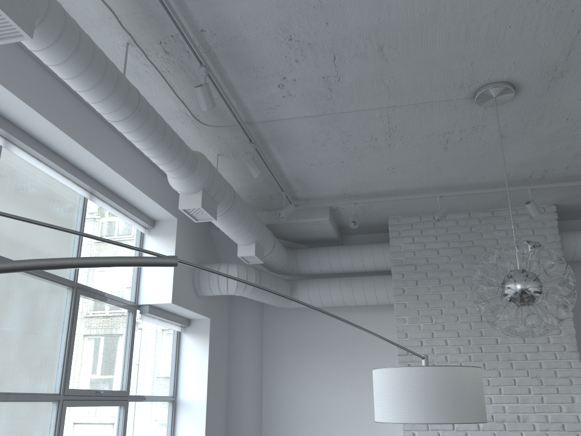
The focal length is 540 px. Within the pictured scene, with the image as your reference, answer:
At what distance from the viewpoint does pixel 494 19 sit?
2.79 metres

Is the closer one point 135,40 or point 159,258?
point 159,258

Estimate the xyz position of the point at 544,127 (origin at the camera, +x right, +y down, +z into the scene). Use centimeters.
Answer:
(185, -65, 390)

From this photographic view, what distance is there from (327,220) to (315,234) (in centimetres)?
48

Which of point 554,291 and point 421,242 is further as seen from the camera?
point 421,242

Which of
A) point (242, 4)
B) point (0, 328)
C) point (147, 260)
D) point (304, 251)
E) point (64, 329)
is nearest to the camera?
point (147, 260)

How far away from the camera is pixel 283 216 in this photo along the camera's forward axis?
4.82 m

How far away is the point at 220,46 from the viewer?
3003 mm

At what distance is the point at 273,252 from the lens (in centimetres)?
534

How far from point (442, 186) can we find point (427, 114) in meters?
1.38

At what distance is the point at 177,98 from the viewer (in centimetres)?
349

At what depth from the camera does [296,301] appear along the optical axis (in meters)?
1.73

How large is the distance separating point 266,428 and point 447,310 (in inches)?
93.5

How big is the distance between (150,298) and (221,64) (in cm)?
237

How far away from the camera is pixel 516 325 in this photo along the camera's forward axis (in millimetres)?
2893

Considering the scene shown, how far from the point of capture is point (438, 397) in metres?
1.93

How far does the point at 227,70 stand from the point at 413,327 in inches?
130

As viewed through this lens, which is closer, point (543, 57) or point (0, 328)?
point (543, 57)

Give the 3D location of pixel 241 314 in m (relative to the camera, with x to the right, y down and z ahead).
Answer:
(-0.56, 1.10, 6.10)

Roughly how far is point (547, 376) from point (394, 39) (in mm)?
3609

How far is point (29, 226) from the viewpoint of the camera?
20.7 meters

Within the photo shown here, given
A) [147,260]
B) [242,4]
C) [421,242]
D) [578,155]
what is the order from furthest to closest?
[421,242]
[578,155]
[242,4]
[147,260]

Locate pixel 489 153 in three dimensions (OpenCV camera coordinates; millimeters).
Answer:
(1598, -514, 4301)
